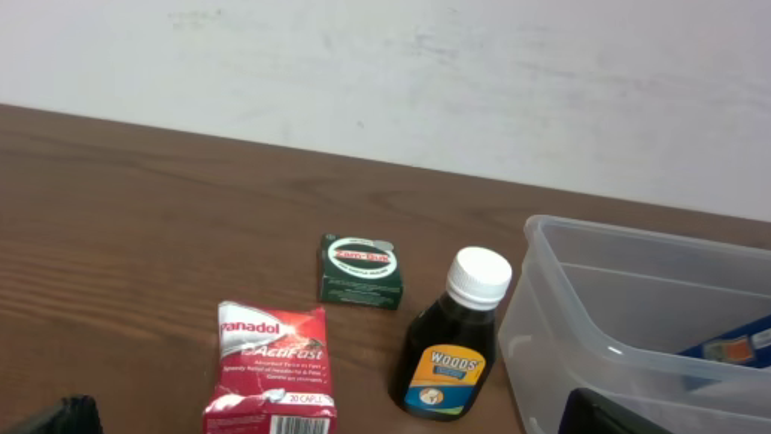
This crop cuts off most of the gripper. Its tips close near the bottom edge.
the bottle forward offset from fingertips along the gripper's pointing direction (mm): 141
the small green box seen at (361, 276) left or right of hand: right
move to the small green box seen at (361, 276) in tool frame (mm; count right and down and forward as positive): [+31, +111, +249]
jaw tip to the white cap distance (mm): 166
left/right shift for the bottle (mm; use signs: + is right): +70
